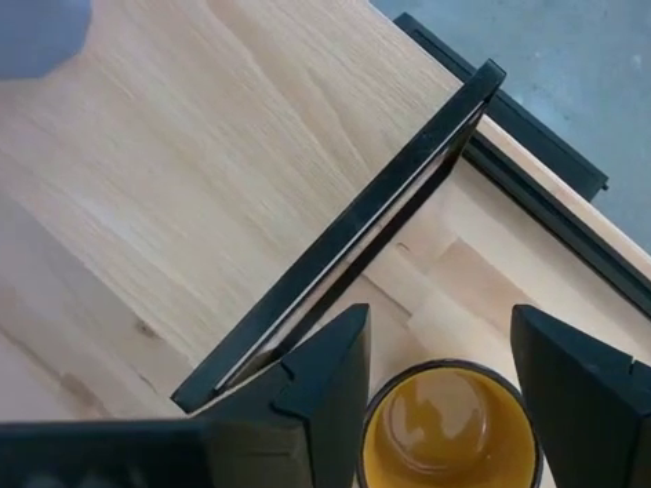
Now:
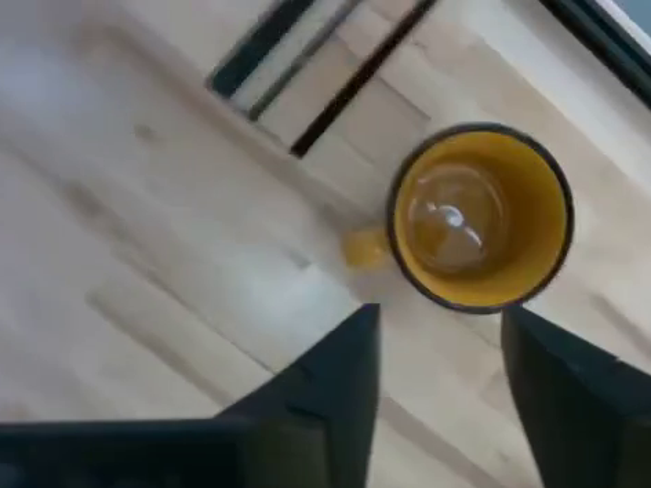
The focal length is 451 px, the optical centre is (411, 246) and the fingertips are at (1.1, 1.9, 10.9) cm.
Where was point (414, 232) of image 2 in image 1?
[398, 423]
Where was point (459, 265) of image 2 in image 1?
[444, 467]
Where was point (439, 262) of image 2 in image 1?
[419, 465]
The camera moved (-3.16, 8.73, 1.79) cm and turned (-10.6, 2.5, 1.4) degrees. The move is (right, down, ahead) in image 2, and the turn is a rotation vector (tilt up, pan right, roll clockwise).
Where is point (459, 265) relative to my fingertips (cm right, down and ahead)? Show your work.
In image 1: (444, 467)
Lens distortion: small
With the camera's turn undone = (444, 467) rotated by (10.6, -2.5, -1.4) degrees = (427, 370)
Parallax in y = 370 - 265 = 105 px
Pixels from centre = 370 - 246 = 124 px
Depth = (focal length · move down - pixels from centre · move ahead) / parallax = (451 · 8.73 - 124 · 1.79) / 105 = (3937.23 - 221.96) / 105 = 3715.27 / 105 = 35.4 cm
Right of the camera = (x - centre x) · depth / focal length = (459 - 411) · 35.4 / 451 = 3.8 cm
Down from the camera = (y - centre y) · depth / focal length = (265 - 246) · 35.4 / 451 = 1.5 cm
Offset = (right, down, depth) - fingertips = (3.8, 1.5, 35.4) - (1.1, 1.9, 10.9) = (2.7, -0.4, 24.5) cm
If I closed now, would that point be between the fingertips? no
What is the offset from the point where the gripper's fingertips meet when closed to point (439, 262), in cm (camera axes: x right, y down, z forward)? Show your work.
In image 1: (419, 465)
Lens distortion: small
With the camera's turn undone = (419, 465) rotated by (10.6, -2.5, -1.4) degrees = (403, 369)
Parallax in y = 369 - 262 = 107 px
Pixels from centre = 369 - 246 = 123 px
Depth = (focal length · move down - pixels from centre · move ahead) / parallax = (451 · 8.73 - 123 · 1.79) / 107 = (3937.23 - 220.17) / 107 = 3717.06 / 107 = 34.7 cm
Right of the camera = (x - centre x) · depth / focal length = (439 - 411) · 34.7 / 451 = 2.2 cm
Down from the camera = (y - centre y) · depth / focal length = (262 - 246) · 34.7 / 451 = 1.2 cm
Offset = (right, down, depth) - fingertips = (2.2, 1.2, 34.7) - (1.1, 1.9, 10.9) = (1.1, -0.7, 23.8) cm
If I closed now, would that point be between the fingertips? no
